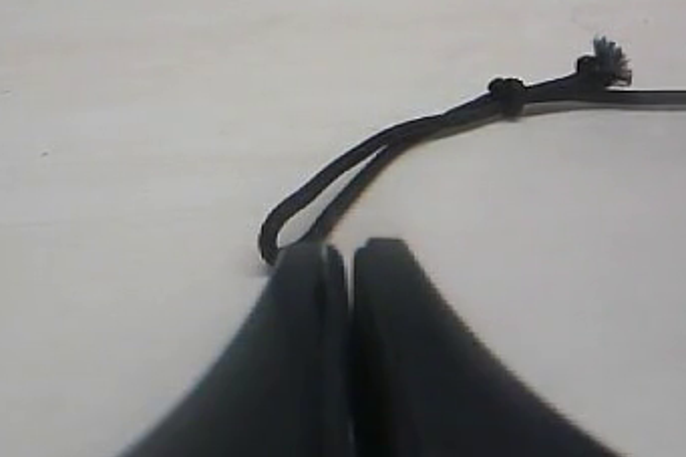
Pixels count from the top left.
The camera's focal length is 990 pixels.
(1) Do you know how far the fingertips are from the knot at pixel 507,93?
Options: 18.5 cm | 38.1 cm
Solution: 38.1 cm
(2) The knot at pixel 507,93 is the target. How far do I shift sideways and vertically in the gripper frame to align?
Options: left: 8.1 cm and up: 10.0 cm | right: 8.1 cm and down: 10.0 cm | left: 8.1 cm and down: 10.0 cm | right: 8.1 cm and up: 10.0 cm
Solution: right: 8.1 cm and down: 10.0 cm
